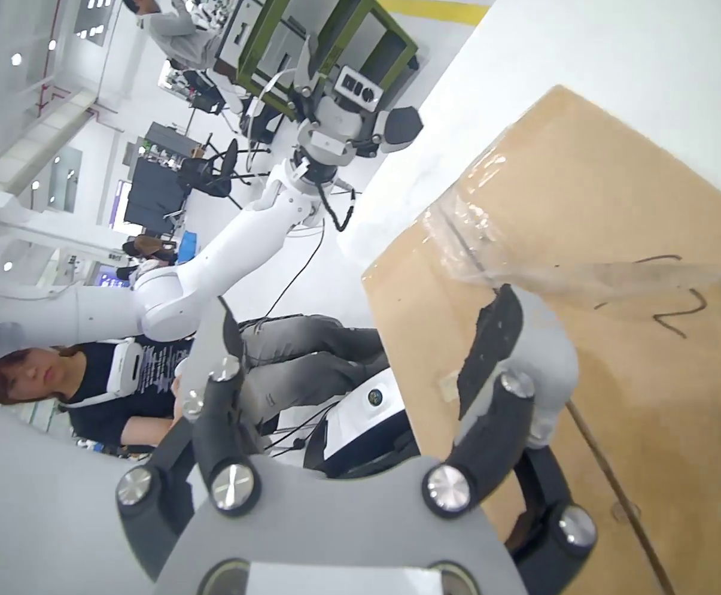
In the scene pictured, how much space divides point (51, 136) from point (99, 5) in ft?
7.198

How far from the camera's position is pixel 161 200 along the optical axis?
14.575 ft

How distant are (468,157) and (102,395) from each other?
101.0cm

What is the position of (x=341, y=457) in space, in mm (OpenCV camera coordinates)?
(-57, 461, 818)

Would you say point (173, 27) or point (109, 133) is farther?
point (109, 133)

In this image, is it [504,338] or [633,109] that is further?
[633,109]

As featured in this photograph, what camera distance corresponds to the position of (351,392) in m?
0.979

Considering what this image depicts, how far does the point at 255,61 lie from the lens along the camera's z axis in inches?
51.84

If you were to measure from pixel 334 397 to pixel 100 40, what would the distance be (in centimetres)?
669.3

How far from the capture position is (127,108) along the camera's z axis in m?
4.495

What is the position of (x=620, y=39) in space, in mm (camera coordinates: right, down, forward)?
(314, -309, 298)

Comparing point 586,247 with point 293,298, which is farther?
point 293,298

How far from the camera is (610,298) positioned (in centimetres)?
15.3

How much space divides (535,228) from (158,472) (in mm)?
226

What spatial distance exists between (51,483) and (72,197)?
6.701 metres

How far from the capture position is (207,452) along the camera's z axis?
64mm

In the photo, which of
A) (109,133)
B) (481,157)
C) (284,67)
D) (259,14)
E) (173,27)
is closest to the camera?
(481,157)

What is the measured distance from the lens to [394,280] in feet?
0.946

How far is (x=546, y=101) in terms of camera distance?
0.197 m

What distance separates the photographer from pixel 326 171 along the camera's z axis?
1.214 ft

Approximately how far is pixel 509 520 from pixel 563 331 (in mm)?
165

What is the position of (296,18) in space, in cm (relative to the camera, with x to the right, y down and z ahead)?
(-33.9, -147.1, 138.9)

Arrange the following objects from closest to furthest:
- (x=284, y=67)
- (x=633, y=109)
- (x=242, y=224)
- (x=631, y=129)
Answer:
(x=631, y=129) < (x=633, y=109) < (x=242, y=224) < (x=284, y=67)
